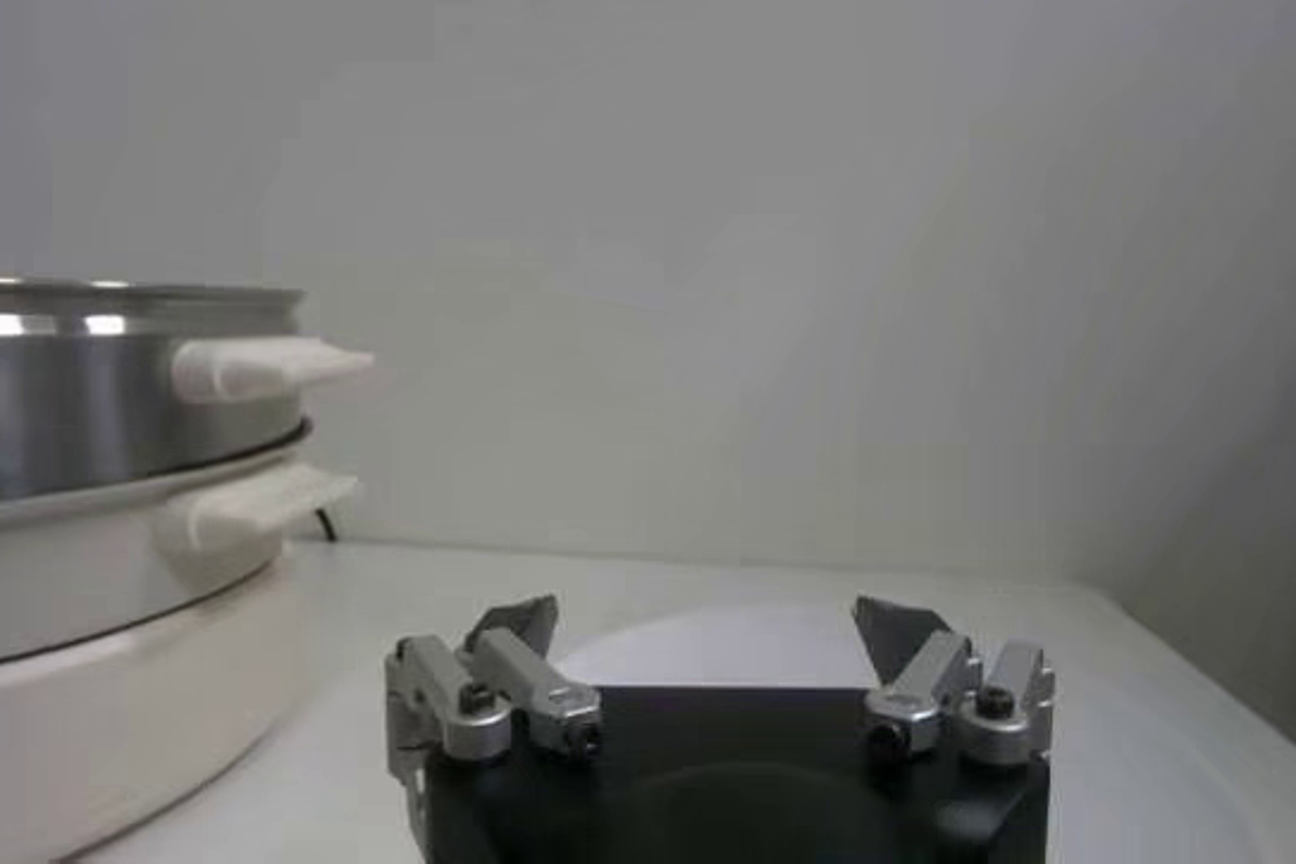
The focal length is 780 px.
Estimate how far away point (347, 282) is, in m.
0.664
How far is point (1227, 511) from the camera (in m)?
0.670
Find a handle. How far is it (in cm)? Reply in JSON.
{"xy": [225, 371], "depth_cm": 30.9}
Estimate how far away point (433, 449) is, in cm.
68.2
